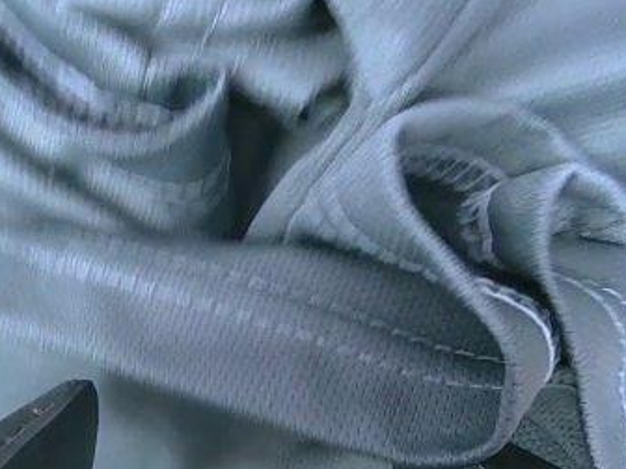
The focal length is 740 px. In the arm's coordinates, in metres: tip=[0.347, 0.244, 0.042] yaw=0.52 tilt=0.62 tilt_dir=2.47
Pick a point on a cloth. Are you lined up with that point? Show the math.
Cloth: pixel (367, 159)
Spot straight below the gripper: (251, 378)
Offset right in the image ≈ 0.026 m
Offset up in the image ≈ 0.049 m
Image right, in the arm's axes = (cos(yaw), sin(yaw)) = (cos(0.52), sin(0.52)) = (0.868, 0.497)
Image up, in the arm's axes = (-sin(yaw), cos(yaw)) = (-0.497, 0.868)
Move = offset right × image right + offset up × image up = 0.026 × (0.868, 0.497) + 0.049 × (-0.497, 0.868) = (-0.002, 0.055) m
Target = tip + move = (0.347, 0.244) + (-0.002, 0.055) = (0.345, 0.299) m
Length of the move = √((-0.002)² + 0.055²) = 0.055 m
Lined up (within 0.02 m)? 0.055 ≥ 0.02, so no
